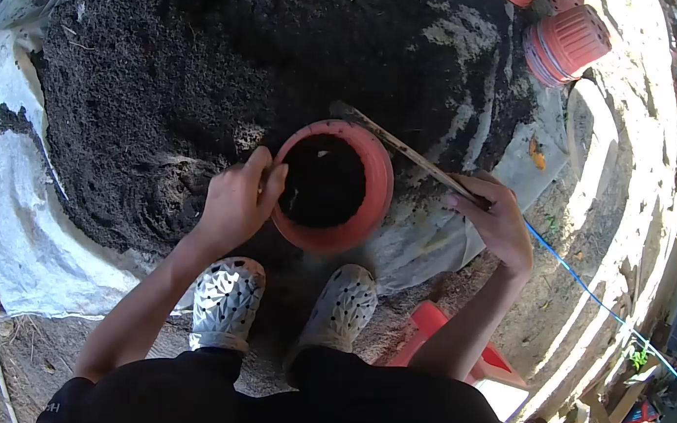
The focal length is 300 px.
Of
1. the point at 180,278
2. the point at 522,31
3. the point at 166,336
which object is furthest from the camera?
the point at 522,31

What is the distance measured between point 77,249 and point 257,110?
1.448ft

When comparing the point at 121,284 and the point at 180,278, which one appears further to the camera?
the point at 121,284

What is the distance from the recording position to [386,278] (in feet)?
1.98

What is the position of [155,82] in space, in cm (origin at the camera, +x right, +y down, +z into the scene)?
(-23.1, -16.6, 30.9)

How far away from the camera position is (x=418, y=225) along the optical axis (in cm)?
60.0

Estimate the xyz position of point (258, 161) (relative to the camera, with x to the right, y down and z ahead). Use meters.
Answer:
(-0.091, -0.057, 0.336)

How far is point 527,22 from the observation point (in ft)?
1.77

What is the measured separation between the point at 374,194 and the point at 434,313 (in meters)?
0.33

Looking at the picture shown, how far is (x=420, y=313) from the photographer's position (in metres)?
0.61

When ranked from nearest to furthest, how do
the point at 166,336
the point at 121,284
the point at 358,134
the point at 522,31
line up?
the point at 358,134 → the point at 121,284 → the point at 166,336 → the point at 522,31

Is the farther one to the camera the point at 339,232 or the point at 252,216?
the point at 339,232

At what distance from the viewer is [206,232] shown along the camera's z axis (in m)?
0.32

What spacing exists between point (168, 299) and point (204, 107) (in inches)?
10.10

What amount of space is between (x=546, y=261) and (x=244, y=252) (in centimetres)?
80.5

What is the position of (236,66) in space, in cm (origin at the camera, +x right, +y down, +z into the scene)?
(-13.1, -19.1, 34.8)

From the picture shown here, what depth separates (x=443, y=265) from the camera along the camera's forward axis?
2.076 ft

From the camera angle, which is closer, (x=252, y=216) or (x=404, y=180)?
(x=252, y=216)

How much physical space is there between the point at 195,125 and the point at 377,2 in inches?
14.26

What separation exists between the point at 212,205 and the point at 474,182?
329 millimetres

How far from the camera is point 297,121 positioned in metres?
0.44

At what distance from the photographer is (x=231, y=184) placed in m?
0.32

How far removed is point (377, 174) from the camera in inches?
17.01
